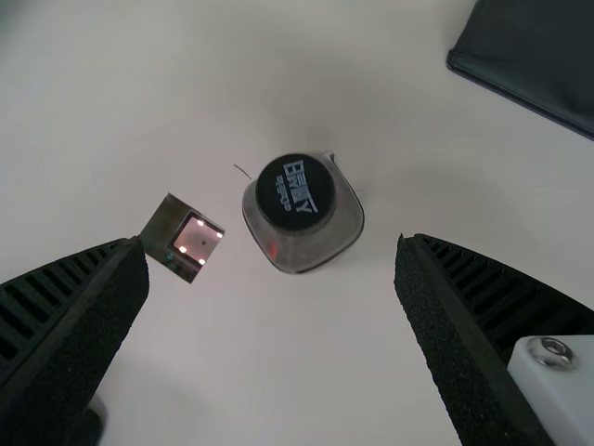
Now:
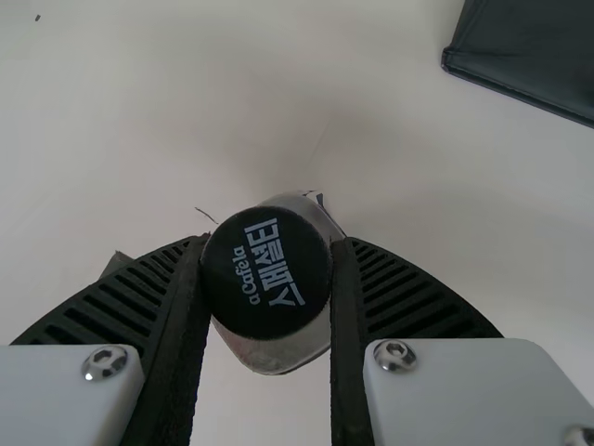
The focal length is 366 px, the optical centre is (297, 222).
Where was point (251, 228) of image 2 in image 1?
[287, 165]
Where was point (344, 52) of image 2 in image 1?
[367, 45]
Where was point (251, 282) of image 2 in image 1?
[286, 197]
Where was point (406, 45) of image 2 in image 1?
[420, 43]
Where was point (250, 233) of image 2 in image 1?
[286, 168]
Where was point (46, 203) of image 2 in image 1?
[112, 150]
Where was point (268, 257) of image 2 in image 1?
[297, 183]
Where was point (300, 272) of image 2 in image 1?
[315, 192]
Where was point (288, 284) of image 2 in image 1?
[308, 199]
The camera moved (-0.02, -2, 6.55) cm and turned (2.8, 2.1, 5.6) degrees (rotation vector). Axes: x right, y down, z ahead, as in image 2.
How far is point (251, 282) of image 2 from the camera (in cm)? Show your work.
In image 1: (286, 197)
Lens distortion: small
Corrected for the turn = (286, 197) rotated by (-2.8, -2.1, -5.6) degrees = (271, 217)
Parallax in y = 217 - 282 = -65 px
Pixels from centre = 217 - 222 = -5 px
Depth = (focal length * move down - pixels from centre * move ahead) / parallax = (366 * (-2) - (-5) * 6.55) / (-65) = (-732 - (-32.75)) / (-65) = -699.25 / (-65) = 10.8 cm
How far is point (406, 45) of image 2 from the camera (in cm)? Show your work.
In image 1: (420, 43)
Lens distortion: small
Corrected for the turn = (420, 43) rotated by (-2.8, -2.1, -5.6) degrees = (386, 56)
Parallax in x = 386 - 406 = -20 px
Pixels from centre = 386 - 297 = 89 px
Depth = (focal length * move right - pixels from centre * move ahead) / parallax = (366 * (-0.02) - 89 * 6.55) / (-20) = (-7.32 - 582.95) / (-20) = -590.27 / (-20) = 29.5 cm
